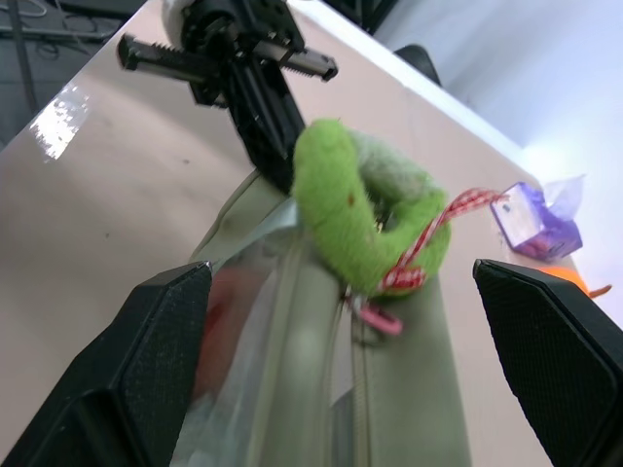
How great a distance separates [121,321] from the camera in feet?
0.222

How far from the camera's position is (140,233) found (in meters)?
0.260

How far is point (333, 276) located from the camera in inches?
4.83

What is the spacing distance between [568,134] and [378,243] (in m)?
0.817

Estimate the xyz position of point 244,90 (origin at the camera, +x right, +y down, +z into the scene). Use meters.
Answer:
(-0.030, -0.067, 0.177)

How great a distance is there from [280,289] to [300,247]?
0.016 meters

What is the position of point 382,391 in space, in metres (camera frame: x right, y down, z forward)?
(0.022, 0.048, 0.115)

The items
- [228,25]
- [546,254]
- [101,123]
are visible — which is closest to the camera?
[228,25]

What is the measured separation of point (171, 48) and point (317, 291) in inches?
5.80

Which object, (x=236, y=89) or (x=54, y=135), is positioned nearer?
(x=236, y=89)

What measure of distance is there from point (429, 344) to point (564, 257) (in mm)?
639

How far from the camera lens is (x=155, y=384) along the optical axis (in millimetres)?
66

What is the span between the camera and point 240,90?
0.179 metres

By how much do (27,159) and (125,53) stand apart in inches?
5.48

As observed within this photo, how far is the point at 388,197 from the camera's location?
0.465ft

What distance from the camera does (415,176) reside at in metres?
0.141

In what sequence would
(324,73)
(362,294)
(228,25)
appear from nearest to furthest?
(362,294)
(228,25)
(324,73)

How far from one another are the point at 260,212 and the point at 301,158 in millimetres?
69

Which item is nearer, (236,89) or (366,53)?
(236,89)

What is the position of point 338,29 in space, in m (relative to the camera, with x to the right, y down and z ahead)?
(0.052, -0.360, 0.668)

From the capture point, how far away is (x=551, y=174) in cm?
74.7

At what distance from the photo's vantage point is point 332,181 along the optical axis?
11.7 centimetres

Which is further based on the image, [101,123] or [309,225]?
[101,123]
